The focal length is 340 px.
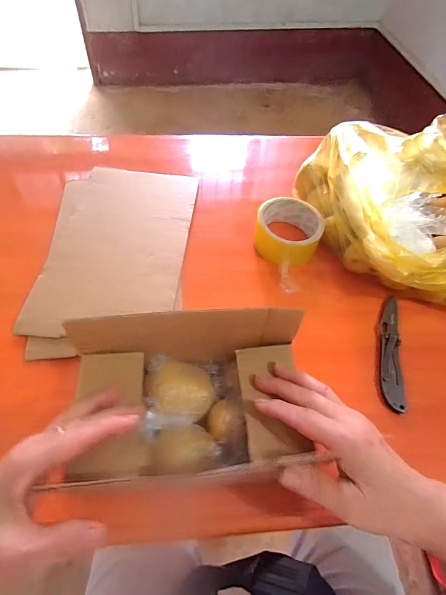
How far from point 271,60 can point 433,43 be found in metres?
0.933

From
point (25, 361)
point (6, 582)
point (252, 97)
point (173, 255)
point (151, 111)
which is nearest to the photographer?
point (25, 361)

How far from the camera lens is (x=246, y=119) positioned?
2045 millimetres

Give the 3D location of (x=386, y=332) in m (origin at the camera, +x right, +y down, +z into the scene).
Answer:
(0.201, 0.042, 0.428)

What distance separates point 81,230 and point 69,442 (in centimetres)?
33.1

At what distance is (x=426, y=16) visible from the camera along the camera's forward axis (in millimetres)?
1736

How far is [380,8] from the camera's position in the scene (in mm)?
1884

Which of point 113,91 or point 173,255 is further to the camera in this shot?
point 113,91

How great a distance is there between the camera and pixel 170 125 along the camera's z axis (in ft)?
5.877

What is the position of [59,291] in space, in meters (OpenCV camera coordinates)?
(-0.206, -0.008, 0.431)

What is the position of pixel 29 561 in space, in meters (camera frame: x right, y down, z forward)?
(-0.114, 0.156, 0.209)

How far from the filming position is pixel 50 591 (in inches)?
33.25

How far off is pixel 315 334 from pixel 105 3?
7.055 ft

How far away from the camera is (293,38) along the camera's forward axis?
2100 millimetres

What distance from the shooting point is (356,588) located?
416 millimetres

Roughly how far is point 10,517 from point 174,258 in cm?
32.2

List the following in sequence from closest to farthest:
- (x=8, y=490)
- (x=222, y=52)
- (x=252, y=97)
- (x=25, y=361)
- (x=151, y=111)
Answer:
1. (x=8, y=490)
2. (x=25, y=361)
3. (x=151, y=111)
4. (x=222, y=52)
5. (x=252, y=97)

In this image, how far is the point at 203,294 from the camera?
46.6 cm

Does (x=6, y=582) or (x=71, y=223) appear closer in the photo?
(x=71, y=223)

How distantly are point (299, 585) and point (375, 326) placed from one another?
1.011 feet

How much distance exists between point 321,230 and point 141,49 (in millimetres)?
2109

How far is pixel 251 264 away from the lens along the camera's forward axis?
49.3cm
